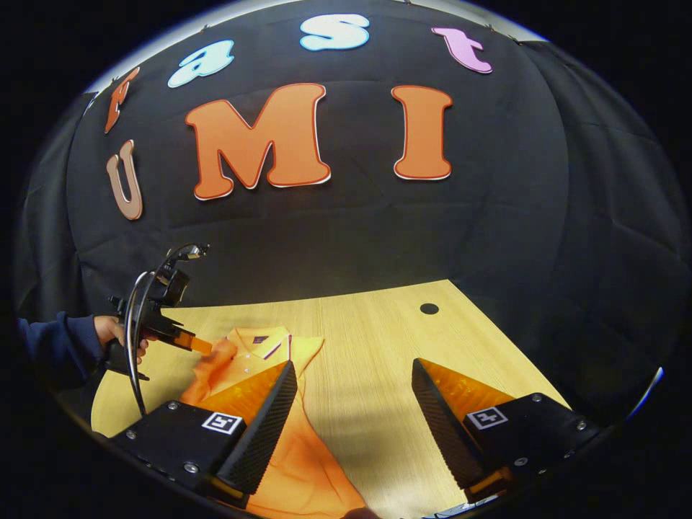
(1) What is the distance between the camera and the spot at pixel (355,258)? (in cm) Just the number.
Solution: 62.9
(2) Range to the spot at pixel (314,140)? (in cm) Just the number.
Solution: 45.5
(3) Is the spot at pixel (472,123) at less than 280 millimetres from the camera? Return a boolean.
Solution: false
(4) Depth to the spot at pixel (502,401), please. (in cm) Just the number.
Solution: 7.3
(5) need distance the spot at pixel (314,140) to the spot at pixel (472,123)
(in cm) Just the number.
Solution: 42.8
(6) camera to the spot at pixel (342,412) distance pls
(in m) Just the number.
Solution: 0.304
